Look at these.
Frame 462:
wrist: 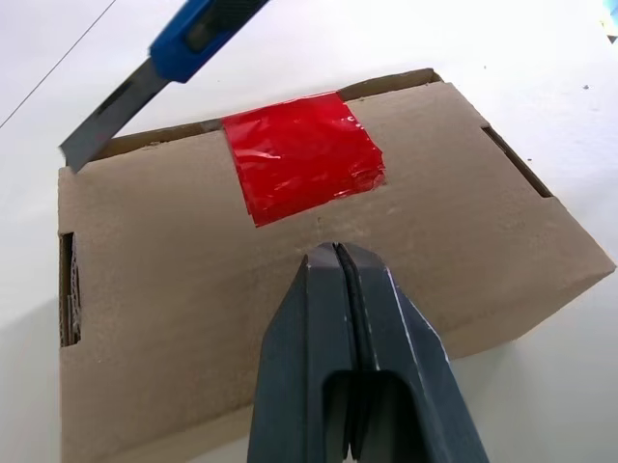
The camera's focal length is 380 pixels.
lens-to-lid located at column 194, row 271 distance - 0.10 meters.
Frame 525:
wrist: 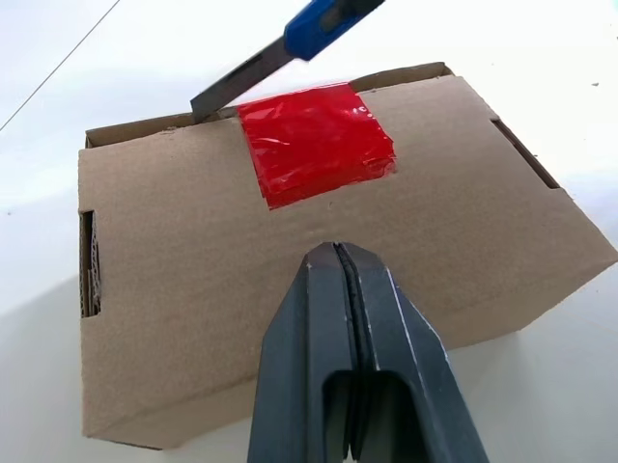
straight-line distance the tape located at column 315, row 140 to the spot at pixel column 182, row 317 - 0.07 meters.
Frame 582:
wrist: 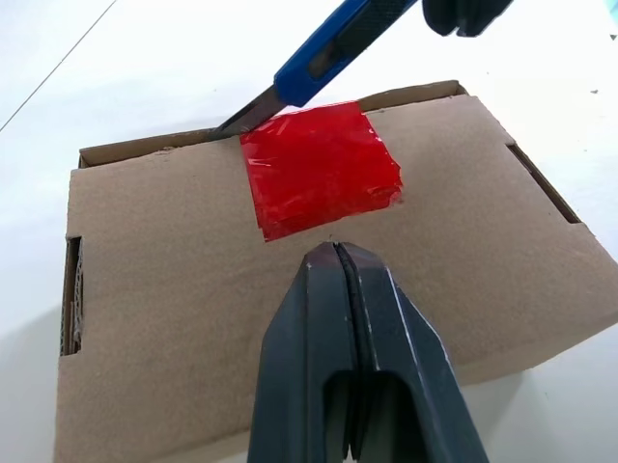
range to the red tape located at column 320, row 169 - 0.12 meters.
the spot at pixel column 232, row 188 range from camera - 0.12 meters.
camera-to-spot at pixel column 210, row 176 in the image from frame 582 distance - 0.12 meters.
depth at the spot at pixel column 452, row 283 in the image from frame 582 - 0.10 meters.
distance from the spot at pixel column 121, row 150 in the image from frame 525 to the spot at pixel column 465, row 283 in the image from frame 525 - 0.11 meters.
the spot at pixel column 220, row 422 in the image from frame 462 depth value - 0.09 meters.
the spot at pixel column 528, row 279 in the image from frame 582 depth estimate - 0.10 meters.
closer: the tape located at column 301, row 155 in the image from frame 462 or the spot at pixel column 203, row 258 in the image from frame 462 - The spot at pixel column 203, row 258 in the image from frame 462.
